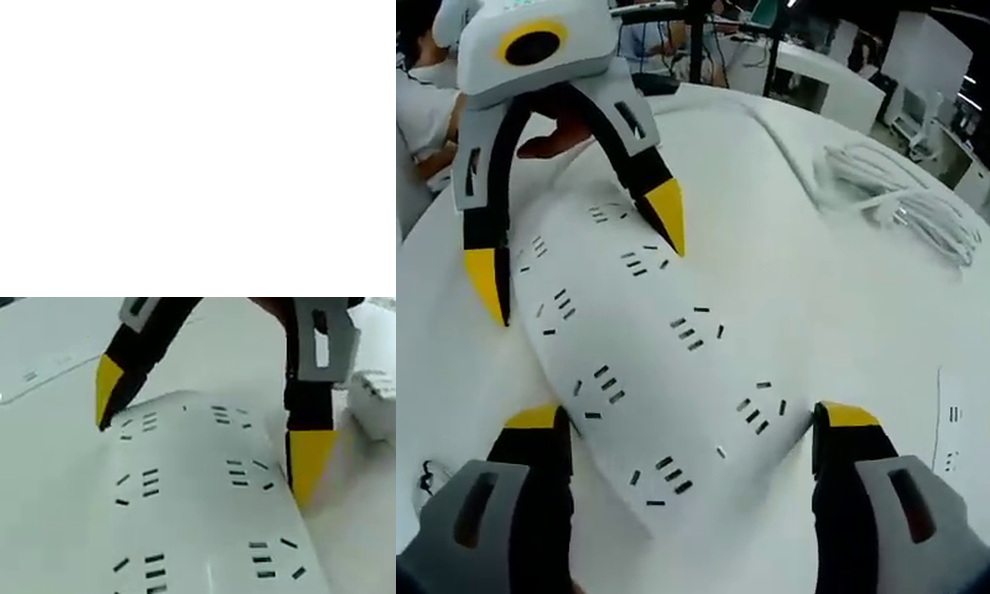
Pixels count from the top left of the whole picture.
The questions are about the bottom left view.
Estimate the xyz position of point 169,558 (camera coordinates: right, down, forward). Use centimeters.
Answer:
(-1.1, 4.2, 10.9)

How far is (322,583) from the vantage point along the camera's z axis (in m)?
0.103

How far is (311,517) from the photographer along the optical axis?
0.512 feet

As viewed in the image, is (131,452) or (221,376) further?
(221,376)

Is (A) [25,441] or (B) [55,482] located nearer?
(B) [55,482]

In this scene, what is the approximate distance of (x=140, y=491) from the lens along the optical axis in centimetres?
13.8

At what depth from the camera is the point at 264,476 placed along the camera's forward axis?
0.478 feet

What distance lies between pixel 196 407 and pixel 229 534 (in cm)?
8.6

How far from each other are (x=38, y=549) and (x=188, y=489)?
90mm

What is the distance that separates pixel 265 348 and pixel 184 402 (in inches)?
7.00

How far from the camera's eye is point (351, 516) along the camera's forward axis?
155 mm

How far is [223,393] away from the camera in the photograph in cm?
24.9

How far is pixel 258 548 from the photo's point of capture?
113 mm

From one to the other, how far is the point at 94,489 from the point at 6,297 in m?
1.672

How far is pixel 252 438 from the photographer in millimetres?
166

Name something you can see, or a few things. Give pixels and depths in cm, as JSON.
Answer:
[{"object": "table", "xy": [3, 527], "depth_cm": 15.4}]

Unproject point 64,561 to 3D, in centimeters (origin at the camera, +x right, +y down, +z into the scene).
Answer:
(-6.9, 5.8, 13.9)

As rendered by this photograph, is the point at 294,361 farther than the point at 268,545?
Yes
